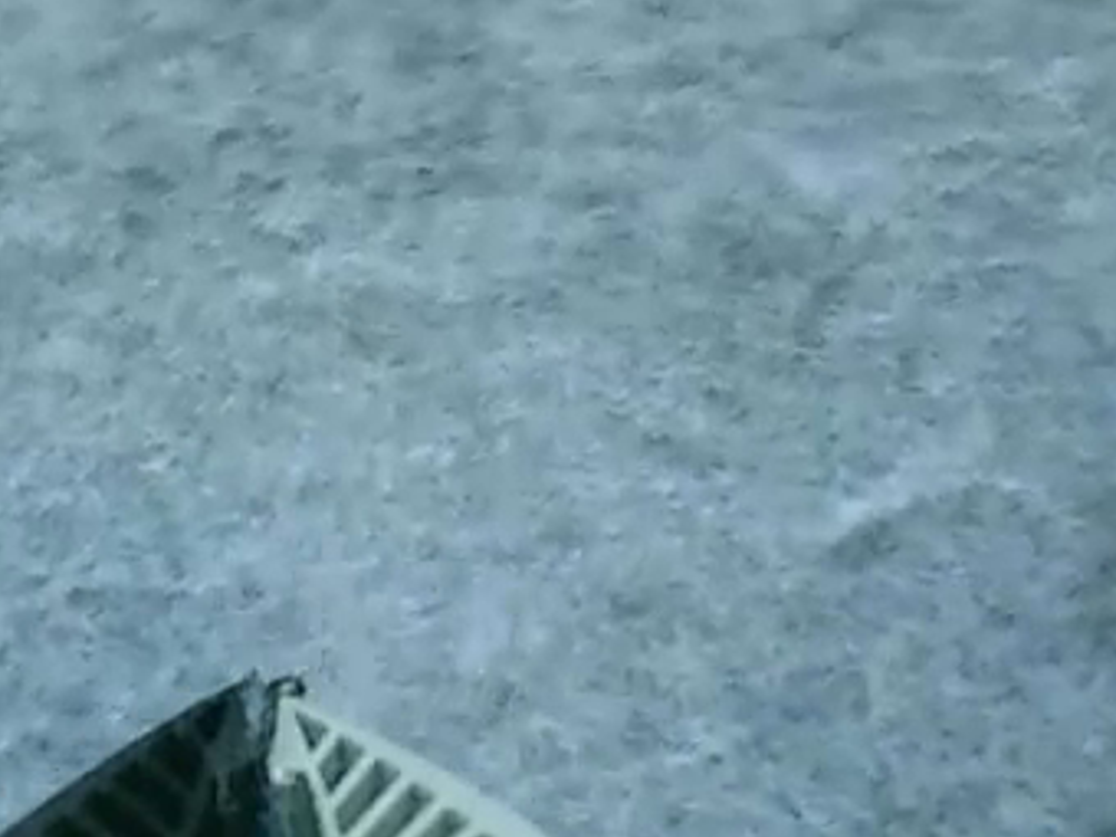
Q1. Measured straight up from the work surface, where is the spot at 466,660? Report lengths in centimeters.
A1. It's 0.0 cm up.

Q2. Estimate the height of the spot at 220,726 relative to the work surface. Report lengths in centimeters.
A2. Its height is 3.0 cm.

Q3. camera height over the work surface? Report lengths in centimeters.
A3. It's 15.5 cm up.

